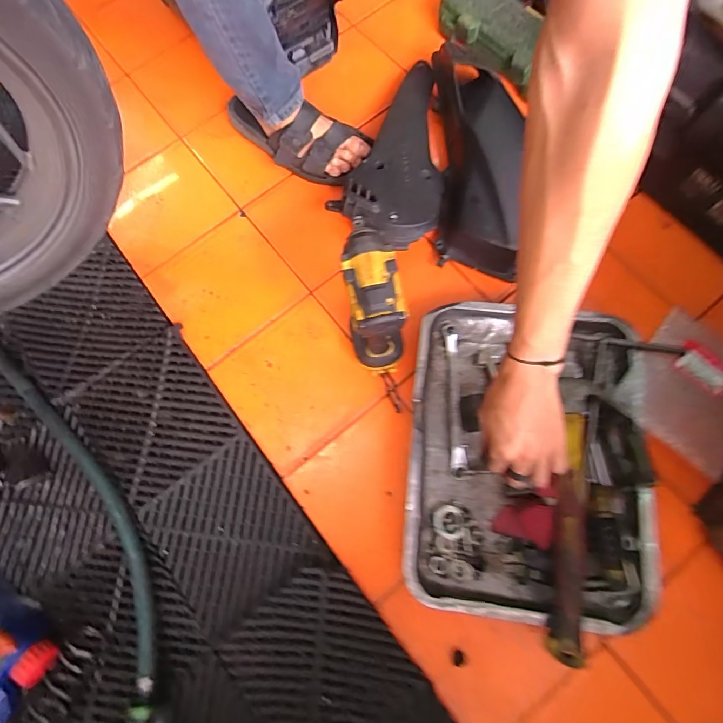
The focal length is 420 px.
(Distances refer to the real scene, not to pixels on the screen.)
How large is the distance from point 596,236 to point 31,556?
2.496 ft

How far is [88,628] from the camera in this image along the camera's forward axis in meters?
0.531

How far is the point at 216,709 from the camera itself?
494 millimetres

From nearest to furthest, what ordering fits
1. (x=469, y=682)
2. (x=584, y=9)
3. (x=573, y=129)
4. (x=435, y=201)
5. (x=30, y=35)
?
(x=584, y=9) → (x=573, y=129) → (x=30, y=35) → (x=469, y=682) → (x=435, y=201)

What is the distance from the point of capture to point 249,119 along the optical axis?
0.717 meters

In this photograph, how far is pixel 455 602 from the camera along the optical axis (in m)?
0.484

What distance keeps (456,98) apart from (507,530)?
2.053 ft

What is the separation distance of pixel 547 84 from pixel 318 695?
2.069 feet

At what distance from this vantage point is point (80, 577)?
549 mm

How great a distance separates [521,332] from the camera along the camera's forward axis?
36.9cm

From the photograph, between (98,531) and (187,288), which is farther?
(187,288)

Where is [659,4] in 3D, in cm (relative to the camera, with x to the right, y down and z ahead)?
(15.6, -18.7, 21.7)

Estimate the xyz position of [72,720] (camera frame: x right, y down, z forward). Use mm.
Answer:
(-349, 433, 502)

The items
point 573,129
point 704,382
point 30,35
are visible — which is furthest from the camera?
point 704,382

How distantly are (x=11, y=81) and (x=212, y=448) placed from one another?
0.470m

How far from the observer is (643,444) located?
505 mm

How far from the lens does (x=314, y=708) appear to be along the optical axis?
0.485m

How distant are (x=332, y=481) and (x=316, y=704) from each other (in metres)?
0.252

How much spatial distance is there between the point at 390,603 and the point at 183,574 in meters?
0.274

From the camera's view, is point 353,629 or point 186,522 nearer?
point 353,629

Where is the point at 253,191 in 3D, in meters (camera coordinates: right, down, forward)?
(-0.213, -0.333, 0.815)

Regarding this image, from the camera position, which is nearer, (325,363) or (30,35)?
(30,35)

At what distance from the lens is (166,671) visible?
0.505 m
